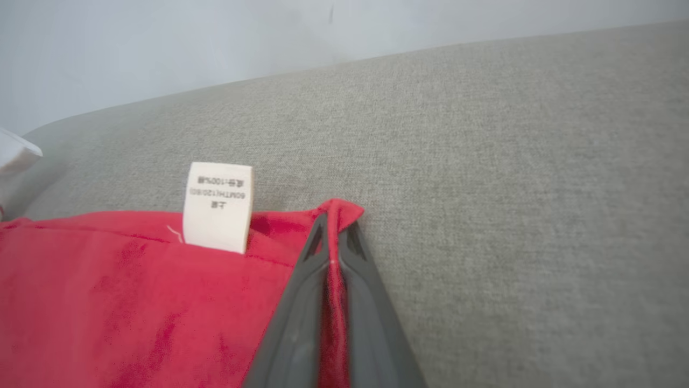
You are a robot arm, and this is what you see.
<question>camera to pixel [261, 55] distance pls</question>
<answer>40.7 cm</answer>
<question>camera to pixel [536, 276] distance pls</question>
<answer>8.1 cm</answer>
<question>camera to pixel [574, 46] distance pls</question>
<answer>16.1 cm</answer>
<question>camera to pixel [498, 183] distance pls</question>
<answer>10.4 cm</answer>
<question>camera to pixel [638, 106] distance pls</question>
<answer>11.3 cm</answer>
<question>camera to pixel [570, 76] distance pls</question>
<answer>13.9 cm</answer>
